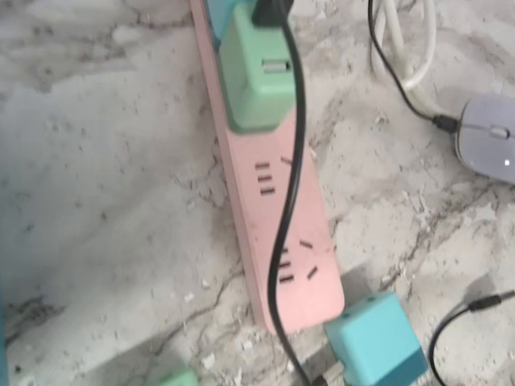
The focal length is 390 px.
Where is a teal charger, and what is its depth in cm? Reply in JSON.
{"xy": [379, 351], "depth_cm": 20.2}
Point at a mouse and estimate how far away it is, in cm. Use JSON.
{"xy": [512, 141], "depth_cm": 27.7}
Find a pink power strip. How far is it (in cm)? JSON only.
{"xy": [252, 155], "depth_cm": 19.8}
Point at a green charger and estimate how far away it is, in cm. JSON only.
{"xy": [256, 64], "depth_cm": 16.0}
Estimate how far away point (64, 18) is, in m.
0.20
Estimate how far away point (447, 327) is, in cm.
25.4
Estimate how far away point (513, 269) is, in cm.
28.7
